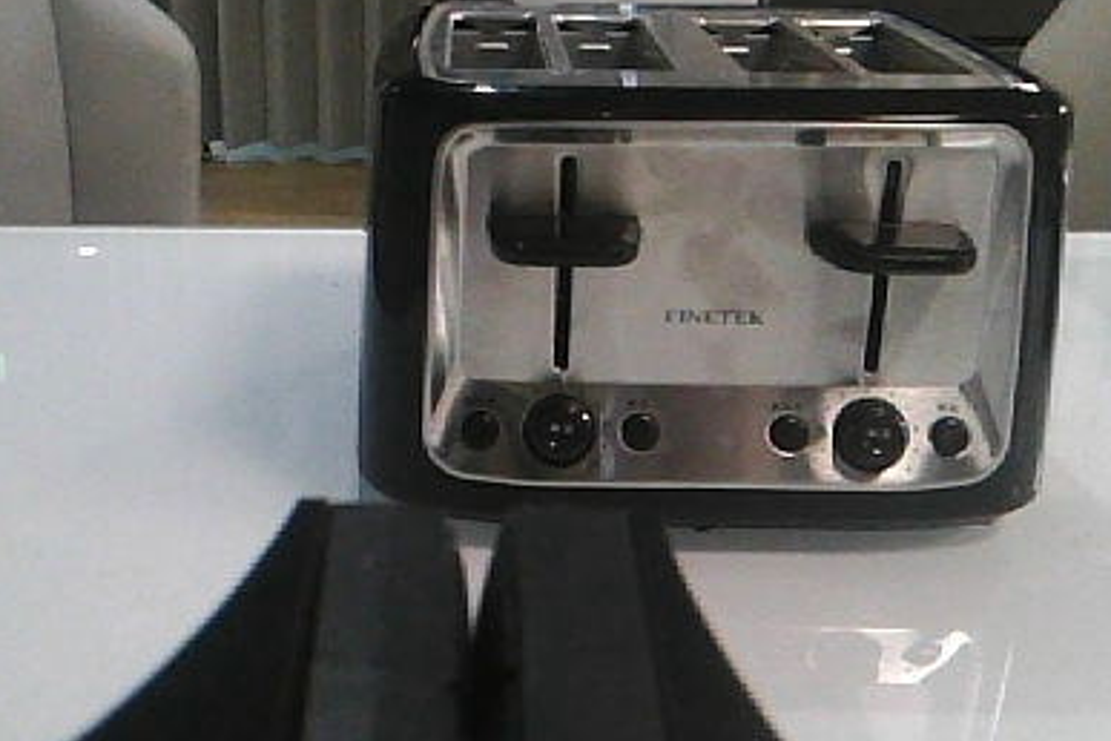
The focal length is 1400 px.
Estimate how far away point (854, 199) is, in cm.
49.4
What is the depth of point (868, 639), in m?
0.476
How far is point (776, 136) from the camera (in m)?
0.486
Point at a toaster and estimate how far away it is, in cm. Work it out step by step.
Location: (716, 265)
Edges: (368, 251), (1056, 279)
Size in the image = √((1056 − 368)² + (279 − 251)²) = 689 px
Actual size ≈ 24.6 cm
Distance = focal length × actual size / size in the image = 1400 × 24.6 / 689 = 50.0 cm
